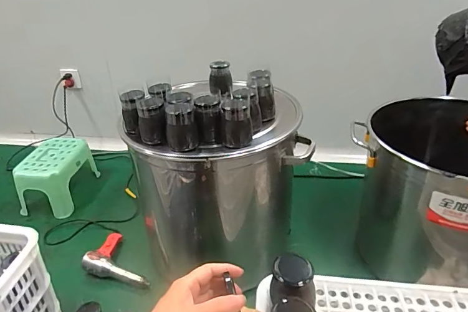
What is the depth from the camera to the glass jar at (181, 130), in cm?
76.6
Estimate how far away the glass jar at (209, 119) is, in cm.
77.7
